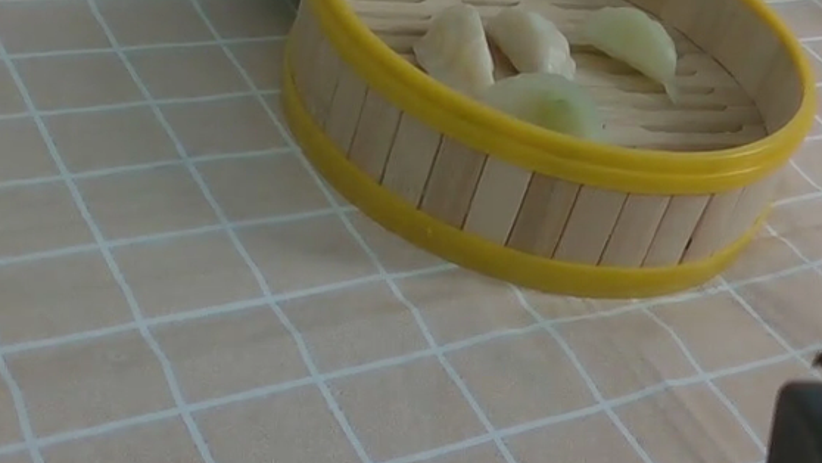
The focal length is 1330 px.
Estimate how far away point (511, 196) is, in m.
0.503
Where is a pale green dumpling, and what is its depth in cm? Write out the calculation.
Pixel: (536, 96)
Edge pixels: (494, 82), (600, 118)
Apparent size = sqrt((600 - 494)^2 + (118 - 82)^2) = 112 px
True size ≈ 4.8 cm
Distance = focal length * true size / apparent size = 1330 * 4.8 / 112 = 57.0 cm
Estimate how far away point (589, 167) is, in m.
0.494
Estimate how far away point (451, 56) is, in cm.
57.1
